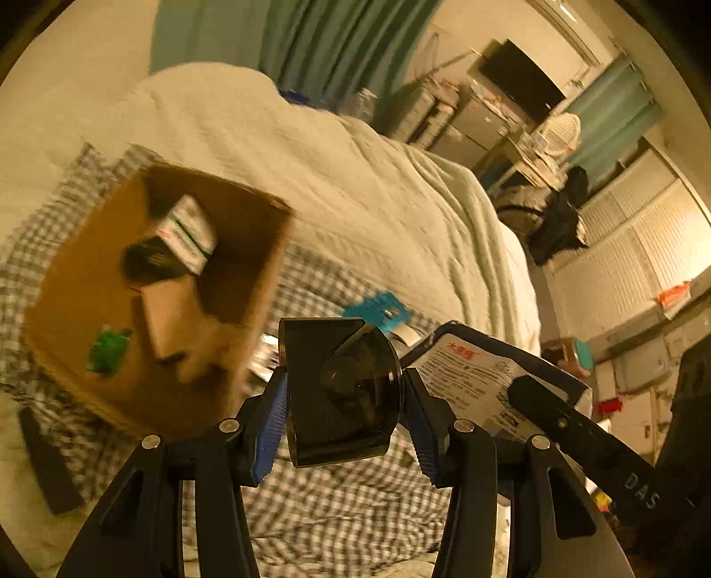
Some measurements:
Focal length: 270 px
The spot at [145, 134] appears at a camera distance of 357 mm.
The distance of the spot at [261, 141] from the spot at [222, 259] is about 302 mm.
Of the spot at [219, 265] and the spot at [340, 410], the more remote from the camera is the spot at [219, 265].
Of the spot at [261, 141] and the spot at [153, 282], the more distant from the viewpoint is the spot at [261, 141].
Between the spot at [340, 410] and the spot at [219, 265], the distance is 318 mm.
